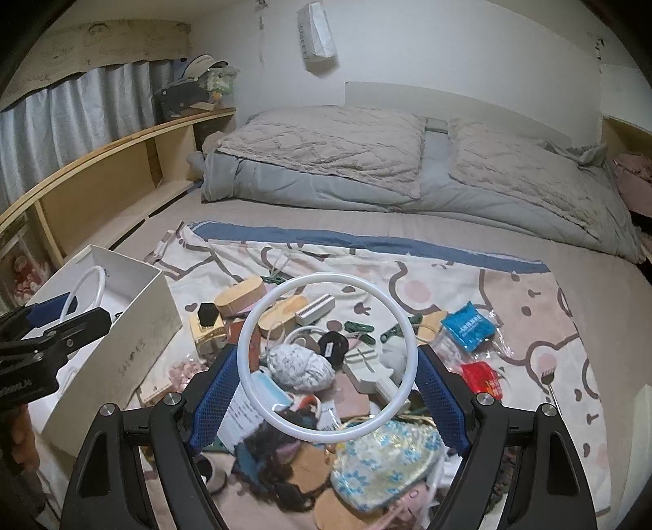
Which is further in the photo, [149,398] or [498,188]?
[498,188]

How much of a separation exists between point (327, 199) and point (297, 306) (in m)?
0.40

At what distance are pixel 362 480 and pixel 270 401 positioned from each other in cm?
13.0

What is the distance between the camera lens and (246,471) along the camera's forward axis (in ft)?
0.58

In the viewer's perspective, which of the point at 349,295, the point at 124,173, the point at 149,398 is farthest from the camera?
the point at 124,173

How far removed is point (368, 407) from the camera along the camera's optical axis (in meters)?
0.24

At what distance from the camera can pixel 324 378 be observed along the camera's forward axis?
0.25m

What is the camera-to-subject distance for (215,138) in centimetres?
67.8

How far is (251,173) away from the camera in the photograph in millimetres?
681

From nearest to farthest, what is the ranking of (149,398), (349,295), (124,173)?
(149,398) → (349,295) → (124,173)

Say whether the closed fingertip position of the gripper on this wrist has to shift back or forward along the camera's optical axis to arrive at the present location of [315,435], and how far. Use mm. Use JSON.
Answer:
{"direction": "back", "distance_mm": 34}

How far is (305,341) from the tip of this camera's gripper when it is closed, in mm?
195

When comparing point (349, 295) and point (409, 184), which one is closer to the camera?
point (349, 295)

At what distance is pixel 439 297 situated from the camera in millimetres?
365

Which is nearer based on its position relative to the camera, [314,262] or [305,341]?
[305,341]

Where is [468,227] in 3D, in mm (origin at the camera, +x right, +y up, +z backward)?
(354, 129, -550)

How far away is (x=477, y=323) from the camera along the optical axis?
0.28m

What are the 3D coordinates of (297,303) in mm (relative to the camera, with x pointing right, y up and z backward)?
(-45, -37, -375)

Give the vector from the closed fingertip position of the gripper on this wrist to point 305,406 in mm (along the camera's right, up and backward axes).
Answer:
(-24, -98, -112)

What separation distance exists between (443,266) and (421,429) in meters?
0.29

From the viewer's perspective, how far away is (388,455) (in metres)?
0.19

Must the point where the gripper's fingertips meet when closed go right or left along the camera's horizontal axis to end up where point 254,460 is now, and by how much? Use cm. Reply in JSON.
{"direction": "left", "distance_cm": 7.0}

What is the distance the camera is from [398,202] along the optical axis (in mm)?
626

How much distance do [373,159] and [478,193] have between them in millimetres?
296

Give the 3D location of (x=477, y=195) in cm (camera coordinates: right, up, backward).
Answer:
(38.3, 21.4, -53.2)

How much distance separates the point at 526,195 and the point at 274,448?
0.74 metres

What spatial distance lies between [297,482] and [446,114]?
3.419ft
